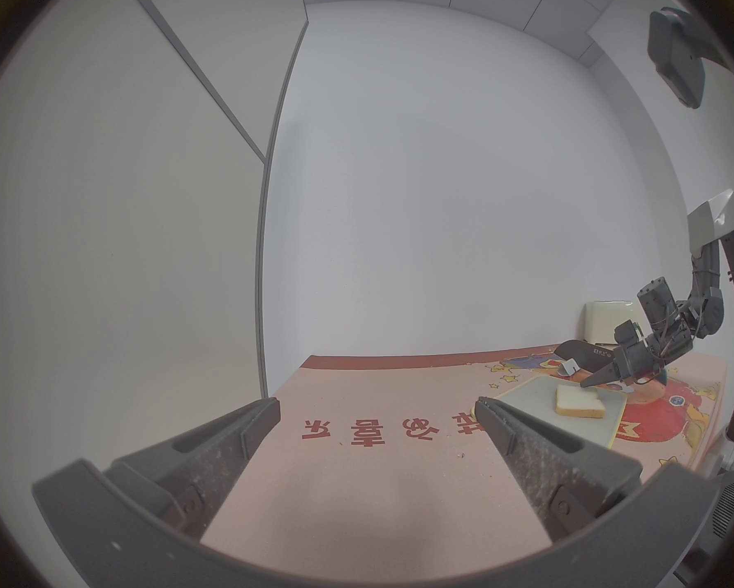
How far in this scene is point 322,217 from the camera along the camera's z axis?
62.8 centimetres

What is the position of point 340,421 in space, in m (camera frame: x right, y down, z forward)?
(-0.038, 0.180, 0.277)

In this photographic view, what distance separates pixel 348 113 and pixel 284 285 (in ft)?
2.132

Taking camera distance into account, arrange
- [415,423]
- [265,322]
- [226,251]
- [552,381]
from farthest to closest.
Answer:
[265,322], [552,381], [415,423], [226,251]

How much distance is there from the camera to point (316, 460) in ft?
0.630

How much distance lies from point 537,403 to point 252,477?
40.3 centimetres

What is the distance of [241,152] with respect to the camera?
9.81 inches

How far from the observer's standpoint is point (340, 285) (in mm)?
623

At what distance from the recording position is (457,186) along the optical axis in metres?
0.633

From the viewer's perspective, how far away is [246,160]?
0.863 feet

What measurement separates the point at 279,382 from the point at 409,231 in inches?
24.10

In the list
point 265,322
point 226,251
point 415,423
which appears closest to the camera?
point 226,251

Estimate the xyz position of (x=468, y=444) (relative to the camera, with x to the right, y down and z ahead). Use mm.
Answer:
(120, 178, 206)

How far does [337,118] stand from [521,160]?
2.330ft

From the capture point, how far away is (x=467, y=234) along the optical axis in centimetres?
62.9

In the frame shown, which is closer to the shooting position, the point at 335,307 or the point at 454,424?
the point at 454,424

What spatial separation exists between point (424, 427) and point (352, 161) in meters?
0.726

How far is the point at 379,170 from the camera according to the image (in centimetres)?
63.2

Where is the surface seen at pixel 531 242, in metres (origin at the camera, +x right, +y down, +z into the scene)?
(0.577, -0.183, 0.630)

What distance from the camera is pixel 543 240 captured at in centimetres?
63.1

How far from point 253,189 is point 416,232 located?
0.467m

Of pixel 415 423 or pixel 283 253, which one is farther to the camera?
pixel 283 253

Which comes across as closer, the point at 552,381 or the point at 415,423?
the point at 415,423
